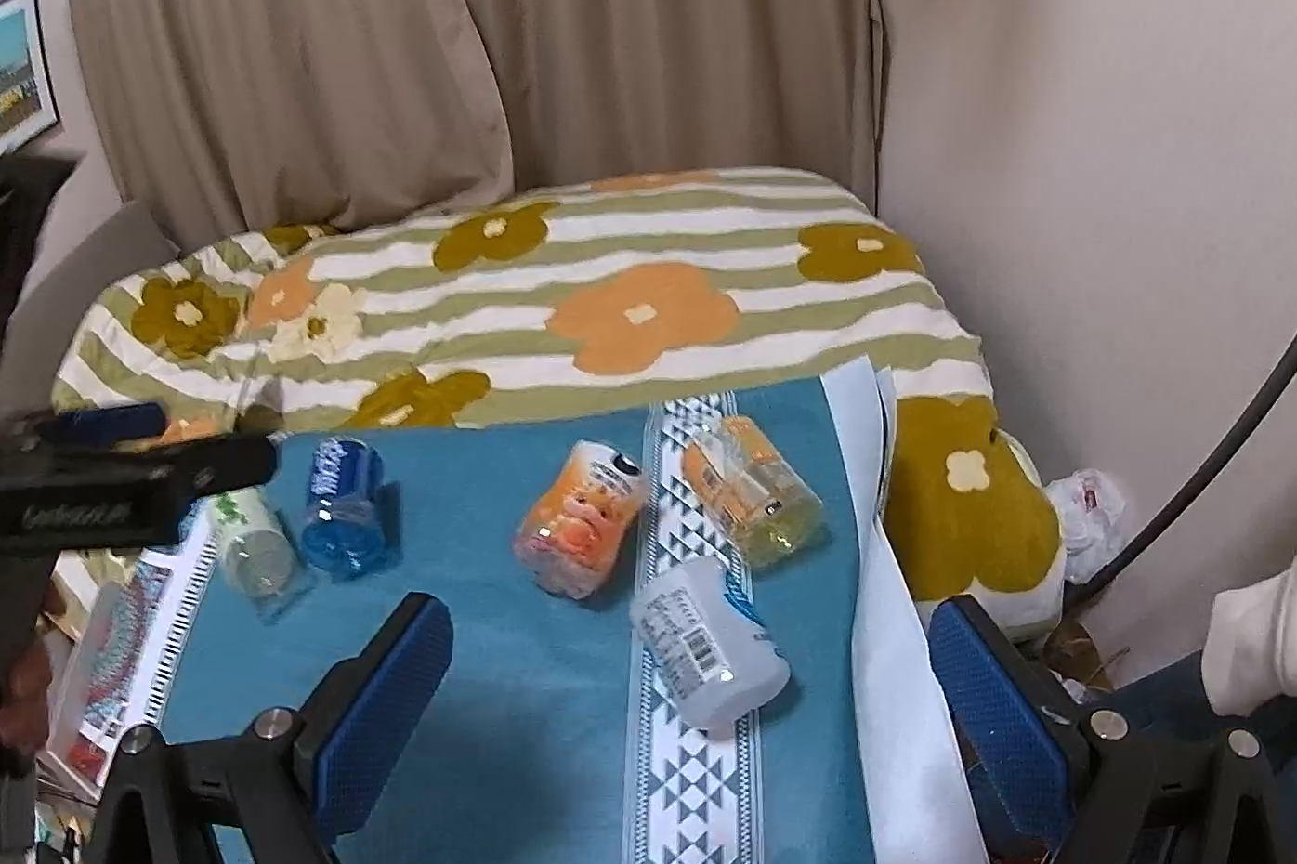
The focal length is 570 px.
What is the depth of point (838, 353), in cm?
71.6
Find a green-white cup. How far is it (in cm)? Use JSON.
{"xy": [253, 536], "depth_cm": 31.7}
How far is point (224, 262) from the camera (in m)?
1.106
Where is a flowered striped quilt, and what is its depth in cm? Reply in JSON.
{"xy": [536, 299], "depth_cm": 90.4}
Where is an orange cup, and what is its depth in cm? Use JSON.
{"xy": [578, 517], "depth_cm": 31.3}
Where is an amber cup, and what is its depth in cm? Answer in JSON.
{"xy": [754, 494], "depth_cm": 31.8}
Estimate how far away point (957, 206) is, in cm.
94.8
